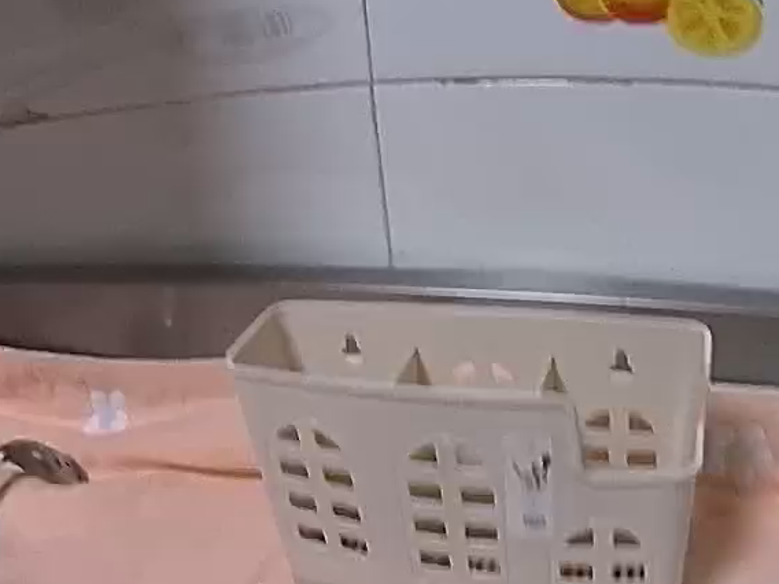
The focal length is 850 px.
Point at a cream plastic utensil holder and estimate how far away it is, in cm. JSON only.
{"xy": [440, 454], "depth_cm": 32.9}
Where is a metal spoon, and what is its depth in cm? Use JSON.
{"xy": [21, 454], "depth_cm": 48.7}
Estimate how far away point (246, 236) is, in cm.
49.0
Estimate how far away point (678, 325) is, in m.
0.344
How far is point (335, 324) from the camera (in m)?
0.382
